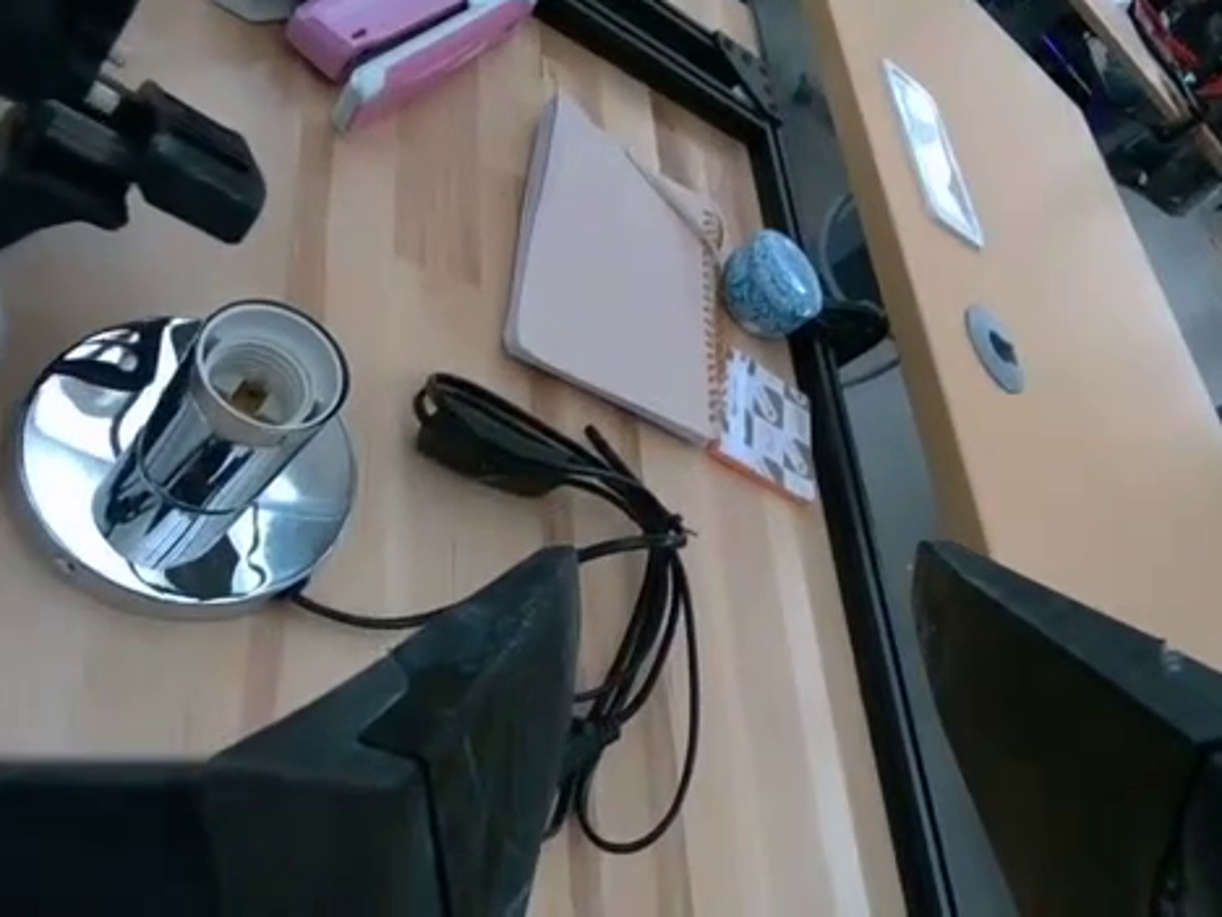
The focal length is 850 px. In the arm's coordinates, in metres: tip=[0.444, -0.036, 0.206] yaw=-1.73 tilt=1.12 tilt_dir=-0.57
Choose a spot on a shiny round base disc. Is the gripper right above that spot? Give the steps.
Shiny round base disc: at (82, 419)
Going straight down, the gripper lands at: (241, 837)
Gap right in the image ~ -0.080 m
Gap up in the image ~ 0.103 m
Image right, in the arm's axes = (cos(yaw), sin(yaw)) = (cos(-1.73), sin(-1.73)) = (-0.159, -0.987)
Image up, in the arm's axes = (-sin(yaw), cos(yaw)) = (0.987, -0.159)
Move = gap right * image right + gap up * image up = -0.080 * (-0.159, -0.987) + 0.103 * (0.987, -0.159) = (0.114, 0.063) m
Target = tip + move = (0.444, -0.036) + (0.114, 0.063) = (0.558, 0.027) m
Distance to move = sqrt(0.114**2 + 0.063**2) = 0.130 m
Lined up (within 0.02 m)? 0.130 >= 0.02, so no
